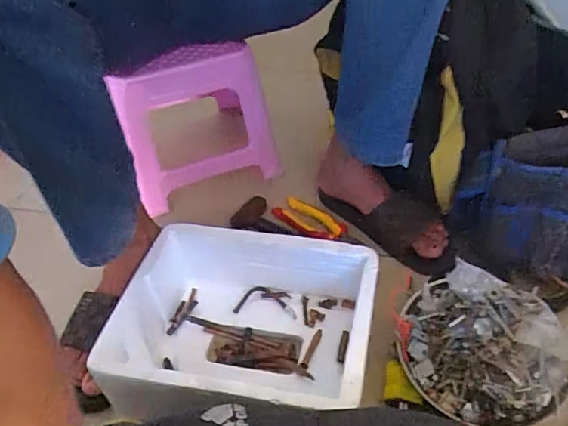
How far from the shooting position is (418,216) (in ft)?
2.603

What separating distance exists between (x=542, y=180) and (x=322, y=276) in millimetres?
331

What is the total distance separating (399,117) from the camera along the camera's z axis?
712mm

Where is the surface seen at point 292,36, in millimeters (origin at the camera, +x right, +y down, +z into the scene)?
(18, -344, 957)

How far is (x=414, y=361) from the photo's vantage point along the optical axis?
59.3 cm

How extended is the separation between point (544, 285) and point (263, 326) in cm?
41.3

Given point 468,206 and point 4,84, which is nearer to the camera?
point 4,84

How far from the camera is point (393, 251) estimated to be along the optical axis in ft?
2.668

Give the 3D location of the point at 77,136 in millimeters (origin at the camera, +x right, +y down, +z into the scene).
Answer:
(-203, -76, 500)

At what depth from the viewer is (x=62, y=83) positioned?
447 millimetres

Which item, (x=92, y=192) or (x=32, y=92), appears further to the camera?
(x=92, y=192)

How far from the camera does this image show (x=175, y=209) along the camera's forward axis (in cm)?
93.5

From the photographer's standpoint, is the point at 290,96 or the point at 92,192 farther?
the point at 290,96

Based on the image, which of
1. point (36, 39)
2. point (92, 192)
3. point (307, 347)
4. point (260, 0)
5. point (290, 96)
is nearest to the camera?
point (36, 39)

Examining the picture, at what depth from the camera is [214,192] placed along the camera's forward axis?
0.938 m

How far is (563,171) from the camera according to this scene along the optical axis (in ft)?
2.117

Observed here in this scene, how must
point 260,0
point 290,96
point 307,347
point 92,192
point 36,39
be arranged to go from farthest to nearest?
point 290,96 > point 260,0 > point 307,347 > point 92,192 > point 36,39

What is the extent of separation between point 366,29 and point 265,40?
38.0 cm

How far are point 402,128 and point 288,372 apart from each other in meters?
0.383

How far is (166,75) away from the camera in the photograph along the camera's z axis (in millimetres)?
788

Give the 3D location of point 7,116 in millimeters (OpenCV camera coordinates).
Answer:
(-240, -84, 445)

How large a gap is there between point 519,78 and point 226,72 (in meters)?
0.540

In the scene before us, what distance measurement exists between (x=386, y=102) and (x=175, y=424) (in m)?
0.508
